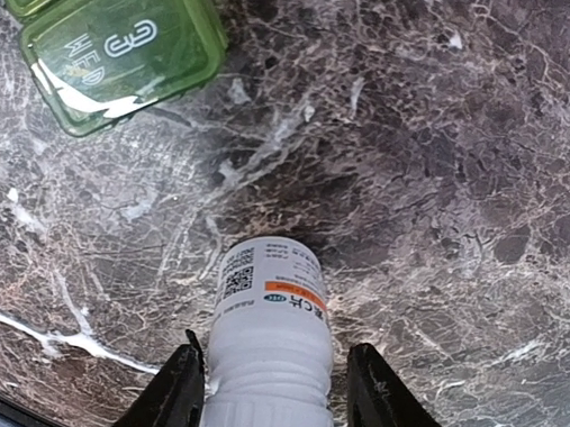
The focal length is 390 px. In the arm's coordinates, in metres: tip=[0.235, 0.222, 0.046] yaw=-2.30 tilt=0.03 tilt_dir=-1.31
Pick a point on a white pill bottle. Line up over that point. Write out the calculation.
White pill bottle: at (270, 339)
Spot straight below the gripper: (273, 280)
Offset right in the picture ≈ -0.001 m
Offset up in the picture ≈ 0.014 m (as if seen from straight overhead; perspective puts the point's pixel below the landing spot)
Picture right, in the arm's axes = (cos(yaw), sin(yaw)) = (cos(-2.30), sin(-2.30)) = (-0.666, -0.746)
Picture up, in the arm's axes = (-sin(yaw), cos(yaw)) = (0.746, -0.666)
Move = offset right × picture right + offset up × picture up = -0.001 × (-0.666, -0.746) + 0.014 × (0.746, -0.666) = (0.011, -0.009) m
New position = tip + move = (0.235, 0.222) + (0.011, -0.009) = (0.246, 0.213) m
Length of the move = √(0.011² + (-0.009)²) = 0.014 m
Already lined up (within 0.02 m)? 0.014 < 0.02, so yes
